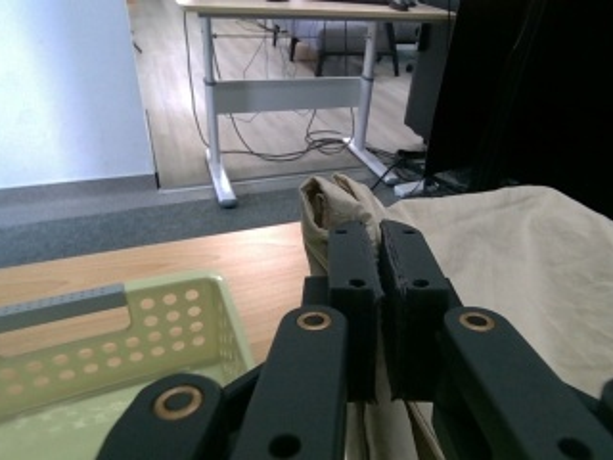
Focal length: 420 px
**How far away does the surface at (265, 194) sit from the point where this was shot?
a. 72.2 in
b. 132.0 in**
a

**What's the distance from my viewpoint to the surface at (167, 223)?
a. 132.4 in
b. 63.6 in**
b

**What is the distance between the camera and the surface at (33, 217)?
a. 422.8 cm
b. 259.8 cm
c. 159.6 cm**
c

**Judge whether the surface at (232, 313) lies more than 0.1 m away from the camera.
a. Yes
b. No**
a

